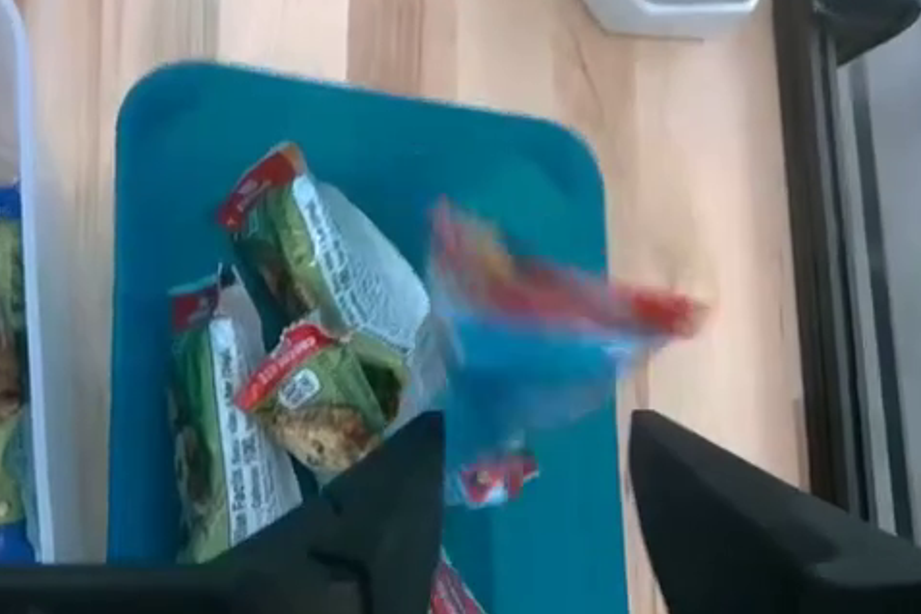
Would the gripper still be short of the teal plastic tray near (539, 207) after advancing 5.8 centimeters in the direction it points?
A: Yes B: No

A: Yes

